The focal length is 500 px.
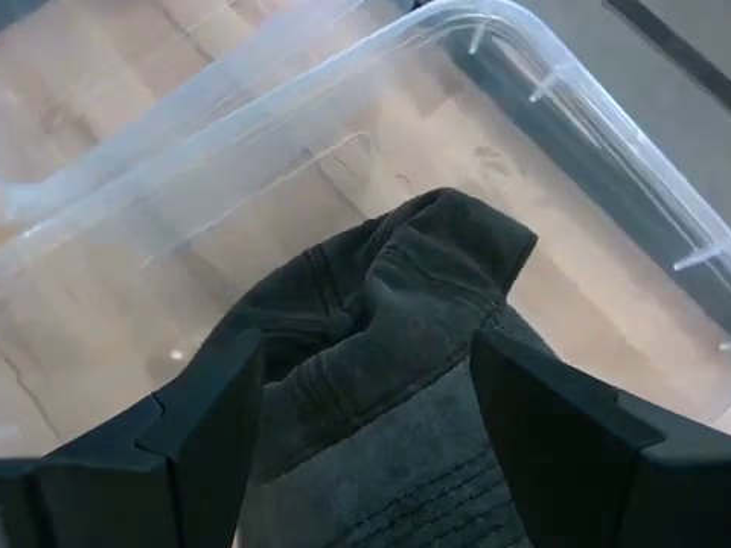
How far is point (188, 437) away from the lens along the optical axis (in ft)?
0.204

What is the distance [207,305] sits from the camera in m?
0.309

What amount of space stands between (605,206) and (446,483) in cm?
25.9

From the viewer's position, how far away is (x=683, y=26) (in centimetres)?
137.2

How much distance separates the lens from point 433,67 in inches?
14.40

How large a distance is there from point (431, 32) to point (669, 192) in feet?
0.370

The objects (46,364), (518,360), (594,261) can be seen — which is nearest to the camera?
(518,360)

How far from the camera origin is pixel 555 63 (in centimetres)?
20.3

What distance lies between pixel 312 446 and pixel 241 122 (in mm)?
121

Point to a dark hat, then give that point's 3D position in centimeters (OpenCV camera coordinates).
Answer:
(378,335), at (0.5, 2.4, 19.6)

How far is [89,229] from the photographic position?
0.169 meters

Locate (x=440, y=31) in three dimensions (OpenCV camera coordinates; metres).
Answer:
(0.030, -0.098, 0.202)

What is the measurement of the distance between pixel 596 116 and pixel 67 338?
310 mm

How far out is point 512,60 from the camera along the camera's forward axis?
8.52 inches

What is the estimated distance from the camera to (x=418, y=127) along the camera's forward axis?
35.3 centimetres

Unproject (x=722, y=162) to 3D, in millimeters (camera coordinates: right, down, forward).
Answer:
(872, -274, 1267)

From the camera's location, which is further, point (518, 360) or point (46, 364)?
point (46, 364)

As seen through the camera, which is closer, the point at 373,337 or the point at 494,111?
the point at 373,337
